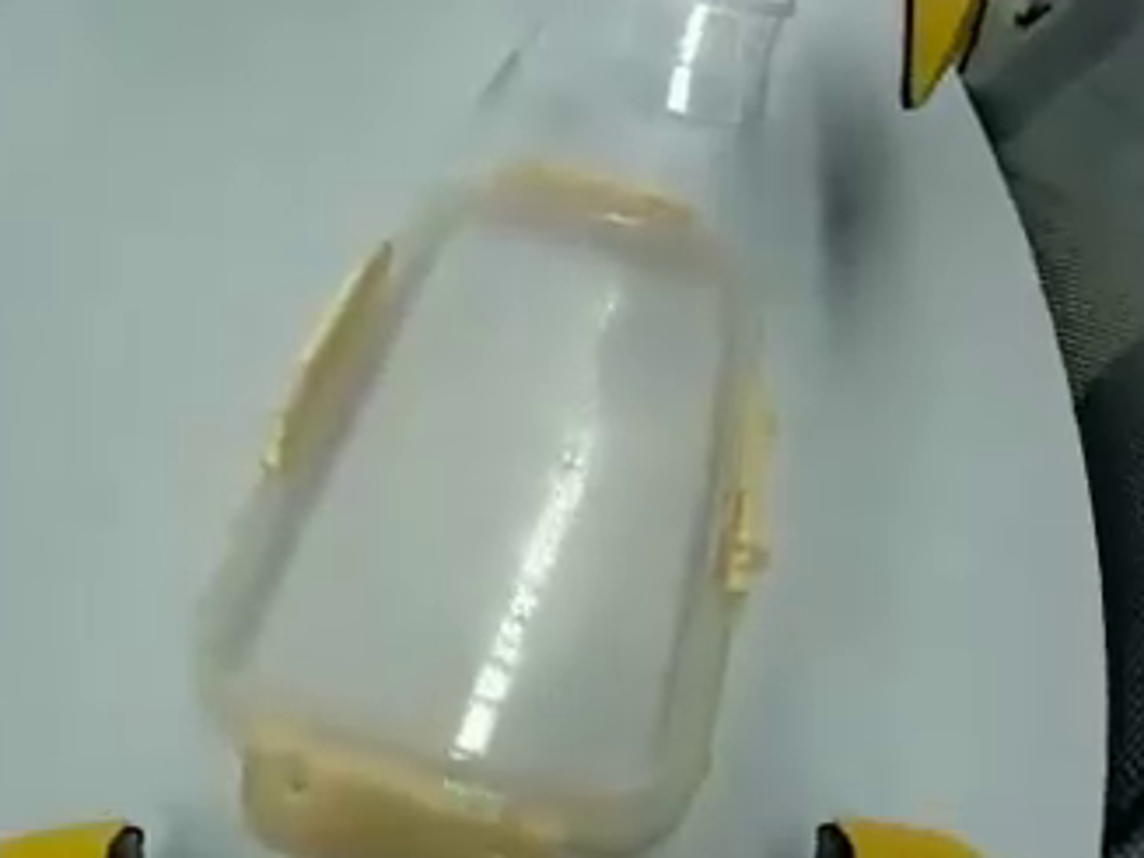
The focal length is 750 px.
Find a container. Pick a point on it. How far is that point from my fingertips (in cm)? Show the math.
Where the fingertips would meet: pixel (499, 776), depth ≈ 12.4 cm
Container: pixel (502, 541), depth ≈ 17.1 cm
Forward = object depth - fingertip depth = 17.1 - 12.4 = 4.7 cm
Right of the fingertips ≈ 0.0 cm
Down from the fingertips ≈ -3.9 cm
Distance = sqrt(forward^2 + right^2 + down^2) = sqrt(4.7^2 + 0.0^2 + (-3.9)^2) = 6.1 cm
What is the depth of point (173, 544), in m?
0.166
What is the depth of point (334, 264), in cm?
21.6
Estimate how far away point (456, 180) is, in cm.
23.9
